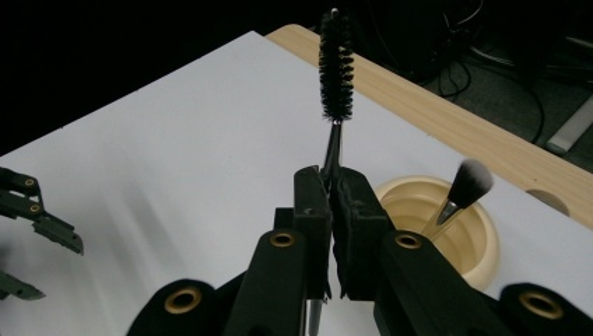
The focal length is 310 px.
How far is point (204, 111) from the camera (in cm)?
47.1
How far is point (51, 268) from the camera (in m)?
0.340
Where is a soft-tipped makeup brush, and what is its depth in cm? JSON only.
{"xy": [472, 184], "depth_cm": 21.4}
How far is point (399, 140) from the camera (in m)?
0.397
